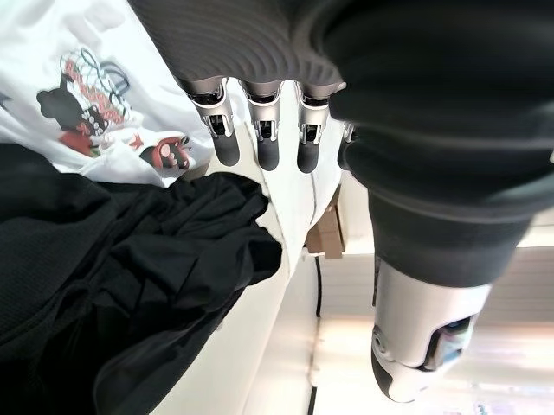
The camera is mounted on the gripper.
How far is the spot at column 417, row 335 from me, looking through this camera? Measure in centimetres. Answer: ~8.5 centimetres.
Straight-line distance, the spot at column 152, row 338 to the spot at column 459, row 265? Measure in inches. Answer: ~9.2 inches.
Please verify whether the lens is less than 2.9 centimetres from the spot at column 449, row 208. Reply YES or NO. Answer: NO.
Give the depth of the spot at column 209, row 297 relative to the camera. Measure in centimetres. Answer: ~24.4 centimetres.
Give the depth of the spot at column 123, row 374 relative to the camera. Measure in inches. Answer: ~8.0 inches.
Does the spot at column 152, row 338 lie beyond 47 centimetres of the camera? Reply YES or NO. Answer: NO.
